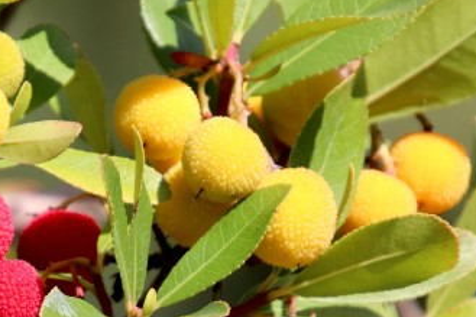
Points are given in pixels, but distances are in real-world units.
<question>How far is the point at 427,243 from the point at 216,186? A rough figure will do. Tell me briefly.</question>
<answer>roughly 2 in</answer>
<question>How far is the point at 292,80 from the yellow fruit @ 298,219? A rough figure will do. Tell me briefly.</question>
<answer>roughly 2 in</answer>
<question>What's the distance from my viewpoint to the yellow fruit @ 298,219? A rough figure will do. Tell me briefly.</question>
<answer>Depth: 17 in.</answer>
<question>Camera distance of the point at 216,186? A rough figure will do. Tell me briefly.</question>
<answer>Estimated at 17 in.</answer>
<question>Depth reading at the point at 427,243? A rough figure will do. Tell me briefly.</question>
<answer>That's 17 in.</answer>
